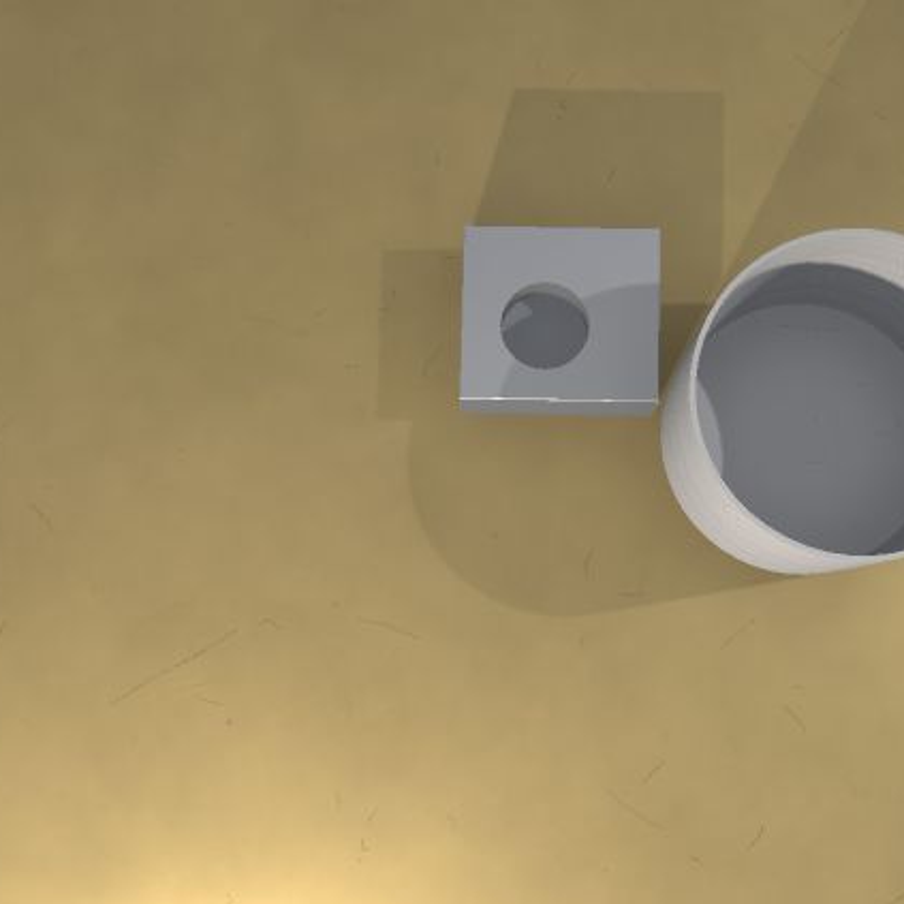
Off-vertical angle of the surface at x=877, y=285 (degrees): 1
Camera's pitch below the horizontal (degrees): 81
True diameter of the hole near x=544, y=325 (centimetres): 4.2
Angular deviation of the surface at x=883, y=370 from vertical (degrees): 90
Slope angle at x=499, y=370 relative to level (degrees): 0
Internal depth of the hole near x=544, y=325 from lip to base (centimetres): 2.0
